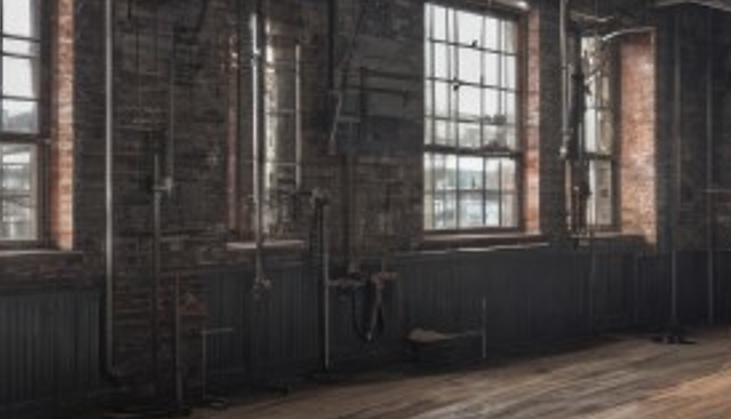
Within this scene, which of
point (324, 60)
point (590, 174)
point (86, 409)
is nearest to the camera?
point (86, 409)

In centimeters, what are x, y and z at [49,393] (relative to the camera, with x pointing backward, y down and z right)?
(-627, 115, -195)

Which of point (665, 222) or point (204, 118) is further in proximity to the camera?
point (665, 222)

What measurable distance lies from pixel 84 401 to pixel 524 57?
5.44 metres

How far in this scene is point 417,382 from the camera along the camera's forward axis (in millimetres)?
7328

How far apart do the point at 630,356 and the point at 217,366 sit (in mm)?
3697

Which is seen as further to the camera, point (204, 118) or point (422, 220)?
point (422, 220)

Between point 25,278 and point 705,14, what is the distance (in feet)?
27.4

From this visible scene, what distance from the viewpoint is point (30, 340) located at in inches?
243

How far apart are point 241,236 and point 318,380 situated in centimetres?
124

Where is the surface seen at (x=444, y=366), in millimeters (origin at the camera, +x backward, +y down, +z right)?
(-7944, 1290, 653)

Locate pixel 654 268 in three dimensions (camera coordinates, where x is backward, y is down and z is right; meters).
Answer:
(-10.58, 0.65, 3.22)

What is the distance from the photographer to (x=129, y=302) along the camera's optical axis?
664 centimetres

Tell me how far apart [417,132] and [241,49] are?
1.87 m

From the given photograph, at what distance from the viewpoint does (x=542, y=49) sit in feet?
31.4

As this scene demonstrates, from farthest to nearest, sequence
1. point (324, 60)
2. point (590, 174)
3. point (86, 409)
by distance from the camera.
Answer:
point (590, 174)
point (324, 60)
point (86, 409)

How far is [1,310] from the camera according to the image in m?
6.05

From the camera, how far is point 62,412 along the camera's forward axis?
20.7ft

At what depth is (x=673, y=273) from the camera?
10.1 m

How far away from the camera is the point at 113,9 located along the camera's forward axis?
6.51 metres

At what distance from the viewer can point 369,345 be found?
804cm

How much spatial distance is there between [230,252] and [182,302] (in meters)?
0.55
